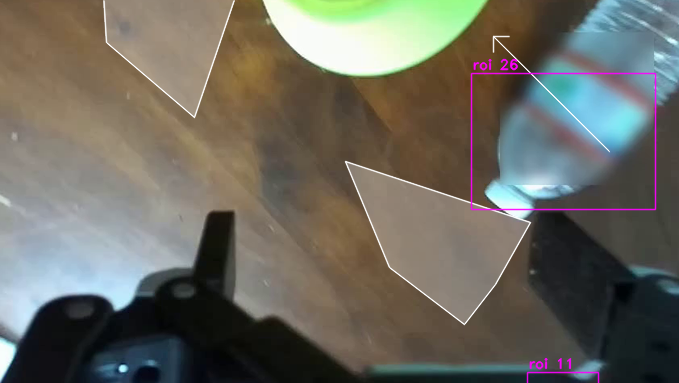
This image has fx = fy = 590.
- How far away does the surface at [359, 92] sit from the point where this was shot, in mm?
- about 352 mm
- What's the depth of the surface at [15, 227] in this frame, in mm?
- about 309 mm
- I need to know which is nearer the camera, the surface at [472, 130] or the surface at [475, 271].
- the surface at [472, 130]
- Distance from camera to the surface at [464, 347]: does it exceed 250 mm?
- yes
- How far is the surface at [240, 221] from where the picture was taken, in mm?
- about 371 mm
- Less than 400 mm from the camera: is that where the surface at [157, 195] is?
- yes
